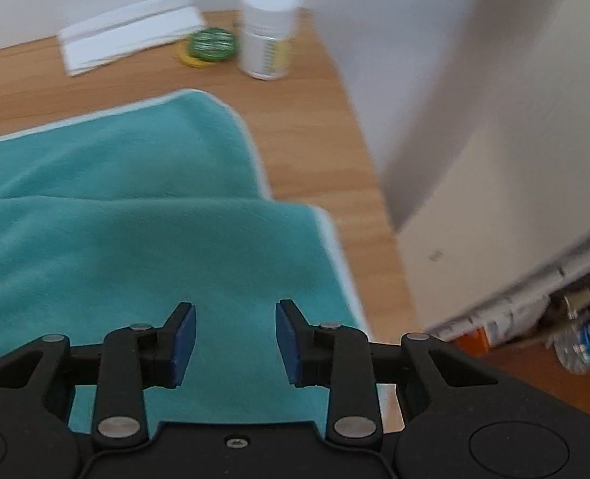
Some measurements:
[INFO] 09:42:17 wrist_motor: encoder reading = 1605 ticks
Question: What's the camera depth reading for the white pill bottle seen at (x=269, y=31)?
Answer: 255 millimetres

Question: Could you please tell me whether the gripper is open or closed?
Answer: The gripper is open.

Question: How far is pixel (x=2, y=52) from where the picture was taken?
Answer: 284 millimetres

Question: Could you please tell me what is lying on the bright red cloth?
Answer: The cloth in view is actually teal rather than bright red.

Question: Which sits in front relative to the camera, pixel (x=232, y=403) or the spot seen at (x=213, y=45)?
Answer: pixel (x=232, y=403)

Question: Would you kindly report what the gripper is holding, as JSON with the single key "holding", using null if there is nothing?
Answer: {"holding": null}

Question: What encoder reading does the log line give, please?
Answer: 1605 ticks

